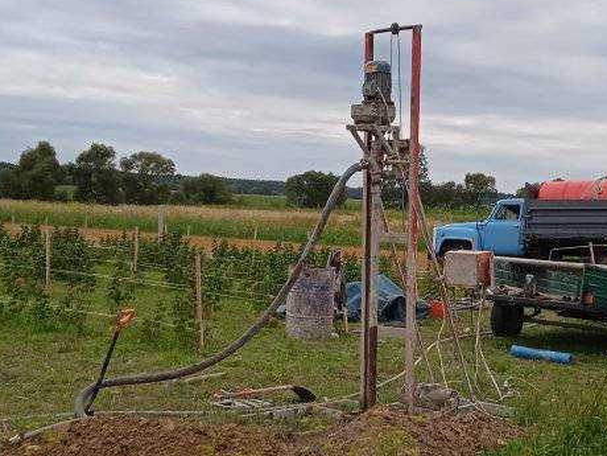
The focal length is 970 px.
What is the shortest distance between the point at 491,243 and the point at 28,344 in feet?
38.0

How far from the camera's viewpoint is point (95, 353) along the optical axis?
37.8 feet

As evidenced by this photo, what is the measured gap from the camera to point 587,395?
6.51m

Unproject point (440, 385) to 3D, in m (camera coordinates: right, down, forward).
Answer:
(1.08, 1.24, 7.53)

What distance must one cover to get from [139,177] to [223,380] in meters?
62.0

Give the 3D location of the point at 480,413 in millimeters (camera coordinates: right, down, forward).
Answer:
(1295, 1347, 6957)

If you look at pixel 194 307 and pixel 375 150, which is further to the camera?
pixel 194 307

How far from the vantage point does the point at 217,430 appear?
6337mm

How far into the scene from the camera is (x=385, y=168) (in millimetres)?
6805

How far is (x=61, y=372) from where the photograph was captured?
10299mm

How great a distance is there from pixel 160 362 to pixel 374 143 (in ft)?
17.5

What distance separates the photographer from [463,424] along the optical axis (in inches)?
243

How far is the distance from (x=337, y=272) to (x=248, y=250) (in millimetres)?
16159

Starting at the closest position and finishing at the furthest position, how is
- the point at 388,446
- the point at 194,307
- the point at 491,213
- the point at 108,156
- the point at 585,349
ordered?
the point at 388,446 < the point at 585,349 < the point at 194,307 < the point at 491,213 < the point at 108,156

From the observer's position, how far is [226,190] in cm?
7256

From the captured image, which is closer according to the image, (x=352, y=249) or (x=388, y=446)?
(x=388, y=446)

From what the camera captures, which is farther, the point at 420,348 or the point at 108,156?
the point at 108,156

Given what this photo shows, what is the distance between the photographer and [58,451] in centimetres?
607

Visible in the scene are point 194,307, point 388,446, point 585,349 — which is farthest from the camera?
point 194,307

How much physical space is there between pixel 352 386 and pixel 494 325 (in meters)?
4.13

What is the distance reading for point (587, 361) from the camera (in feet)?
37.1

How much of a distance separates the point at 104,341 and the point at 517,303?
528 cm

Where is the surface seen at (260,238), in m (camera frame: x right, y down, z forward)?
(-1.48, 0.38, 34.11)
